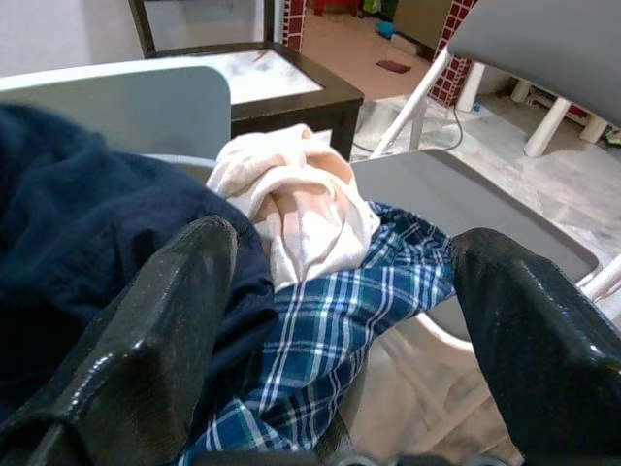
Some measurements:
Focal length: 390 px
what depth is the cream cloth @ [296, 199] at Approx. 213mm.
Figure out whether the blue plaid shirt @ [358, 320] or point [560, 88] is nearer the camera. The blue plaid shirt @ [358, 320].
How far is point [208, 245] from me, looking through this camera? Approx. 87mm.
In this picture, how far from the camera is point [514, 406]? Approx. 74mm.
